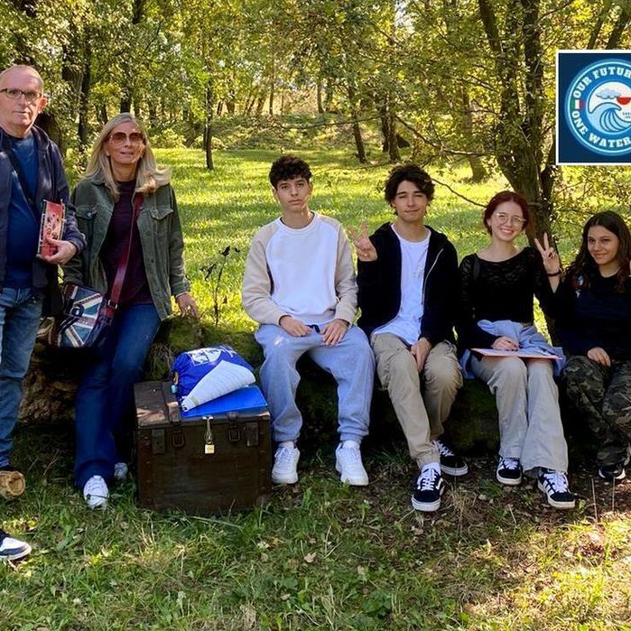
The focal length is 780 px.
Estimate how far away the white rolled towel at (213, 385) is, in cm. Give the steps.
Opposite edges: (180, 404), (254, 374)
Real size ≈ 42.5 cm
Size in pixels = √((254 − 180)² + (404 − 374)²) = 80 px
Depth = focal length × real size ÷ size in pixels = 780 × 42.5 ÷ 80 = 414.4 cm
